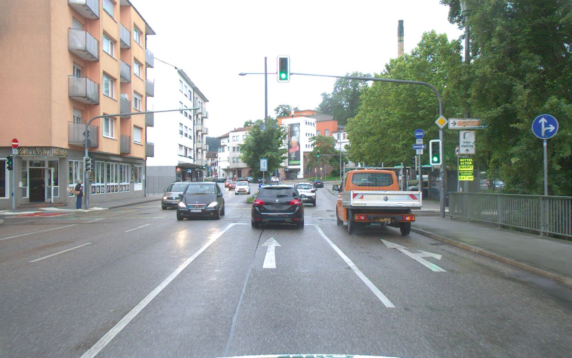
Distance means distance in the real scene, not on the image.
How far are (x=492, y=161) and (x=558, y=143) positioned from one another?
491cm

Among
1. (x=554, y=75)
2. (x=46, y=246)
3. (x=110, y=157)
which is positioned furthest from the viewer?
(x=110, y=157)

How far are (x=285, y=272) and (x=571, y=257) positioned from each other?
5.47 metres

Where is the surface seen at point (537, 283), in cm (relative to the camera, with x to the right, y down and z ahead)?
(380, 157, 740)

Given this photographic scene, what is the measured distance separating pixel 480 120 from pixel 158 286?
15.7 metres

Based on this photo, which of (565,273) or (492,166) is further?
(492,166)

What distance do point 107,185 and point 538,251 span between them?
3476 cm

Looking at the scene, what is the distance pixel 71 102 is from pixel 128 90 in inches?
418

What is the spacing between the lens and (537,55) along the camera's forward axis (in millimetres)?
16011

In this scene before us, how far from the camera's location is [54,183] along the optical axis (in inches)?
1197

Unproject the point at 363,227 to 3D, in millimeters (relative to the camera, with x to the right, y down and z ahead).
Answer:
(2085, 1390, 13732)

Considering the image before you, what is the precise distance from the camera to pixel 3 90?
28.6 meters

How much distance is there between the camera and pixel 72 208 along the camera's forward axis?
30760 millimetres

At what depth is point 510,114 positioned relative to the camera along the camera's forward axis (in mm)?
18365

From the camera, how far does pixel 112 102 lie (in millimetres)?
36531

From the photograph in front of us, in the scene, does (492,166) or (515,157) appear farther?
(492,166)

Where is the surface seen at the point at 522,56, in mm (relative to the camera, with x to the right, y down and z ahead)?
(7853, -3868, 16326)

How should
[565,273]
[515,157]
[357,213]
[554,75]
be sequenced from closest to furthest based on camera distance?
[565,273]
[357,213]
[515,157]
[554,75]

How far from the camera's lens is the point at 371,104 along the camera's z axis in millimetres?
52362

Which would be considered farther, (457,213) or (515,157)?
(457,213)

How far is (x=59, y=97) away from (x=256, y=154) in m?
14.1

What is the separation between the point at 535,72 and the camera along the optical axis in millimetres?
16905

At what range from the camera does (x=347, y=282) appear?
7.33 meters
